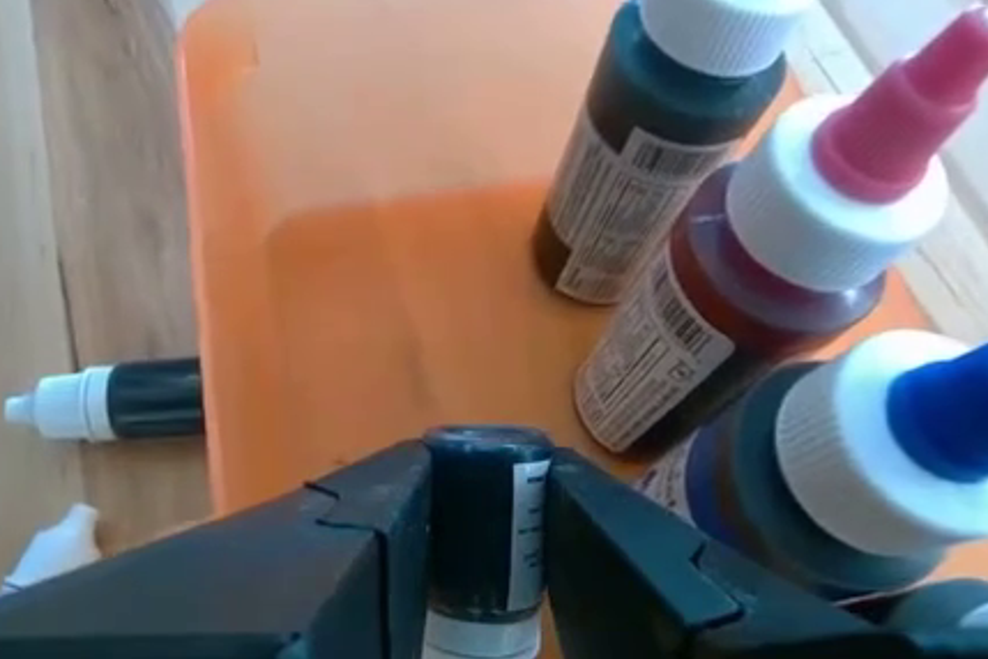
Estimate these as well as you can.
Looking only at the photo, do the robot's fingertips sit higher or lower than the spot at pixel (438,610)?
In the photo, the robot's fingertips appear higher than the spot at pixel (438,610).
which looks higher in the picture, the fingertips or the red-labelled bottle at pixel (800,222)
In the picture, the red-labelled bottle at pixel (800,222) appears higher than the fingertips.
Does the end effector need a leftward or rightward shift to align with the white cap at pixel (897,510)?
Right, I think.
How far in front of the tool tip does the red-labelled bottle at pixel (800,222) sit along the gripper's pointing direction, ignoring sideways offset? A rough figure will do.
Roughly 1 cm ahead of the tips.
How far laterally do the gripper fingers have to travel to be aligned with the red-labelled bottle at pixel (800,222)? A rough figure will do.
That's 4 cm right.
